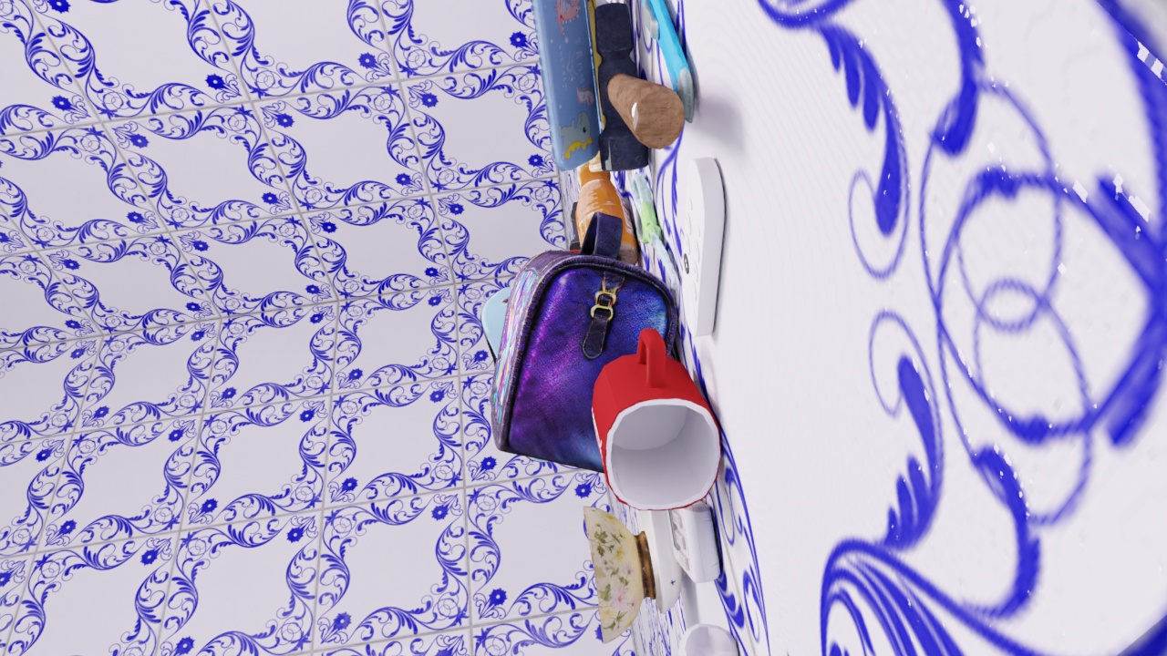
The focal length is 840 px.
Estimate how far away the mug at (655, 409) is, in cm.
59.8
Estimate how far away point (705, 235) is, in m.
0.489
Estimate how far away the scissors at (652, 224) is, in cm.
69.5
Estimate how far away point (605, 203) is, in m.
0.893
